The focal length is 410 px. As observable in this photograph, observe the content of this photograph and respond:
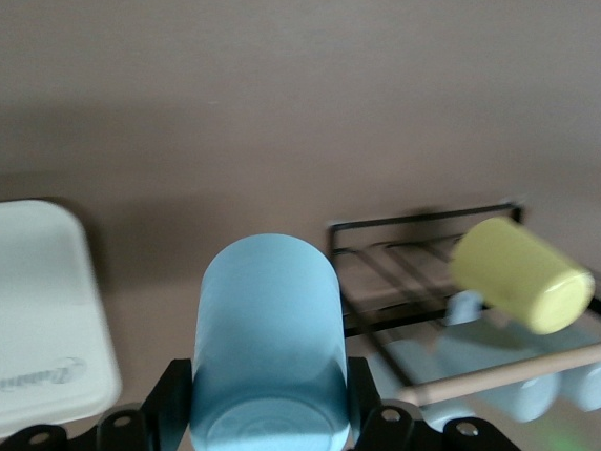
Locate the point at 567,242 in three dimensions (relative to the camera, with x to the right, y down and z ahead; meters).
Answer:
(0.342, 0.022, 0.521)

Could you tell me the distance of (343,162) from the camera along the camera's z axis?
394 millimetres

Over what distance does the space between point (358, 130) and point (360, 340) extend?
235mm

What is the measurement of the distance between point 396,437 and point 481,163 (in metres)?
0.40

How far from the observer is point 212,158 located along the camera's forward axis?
1.169 ft

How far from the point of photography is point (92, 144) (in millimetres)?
325

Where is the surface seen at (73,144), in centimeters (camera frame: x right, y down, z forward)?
(-18.2, -6.5, 32.0)

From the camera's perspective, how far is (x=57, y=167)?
323 mm

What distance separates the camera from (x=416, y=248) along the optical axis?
1.478 feet

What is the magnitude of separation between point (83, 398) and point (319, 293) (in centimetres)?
34.1

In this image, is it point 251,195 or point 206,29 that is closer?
point 206,29

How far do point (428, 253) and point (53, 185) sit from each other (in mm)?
374

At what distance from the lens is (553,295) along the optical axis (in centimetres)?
29.6

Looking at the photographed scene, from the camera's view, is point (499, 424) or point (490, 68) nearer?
point (490, 68)

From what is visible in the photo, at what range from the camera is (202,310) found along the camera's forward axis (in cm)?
17.6

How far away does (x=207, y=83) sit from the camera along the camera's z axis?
33.4 centimetres

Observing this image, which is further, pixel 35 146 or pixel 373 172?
pixel 373 172

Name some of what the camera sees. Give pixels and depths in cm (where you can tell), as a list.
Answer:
- light blue cup (269, 355): 14.3 cm
- yellow cup (520, 274): 30.7 cm
- rack (447, 283)
- cream tray (19, 313): 34.9 cm
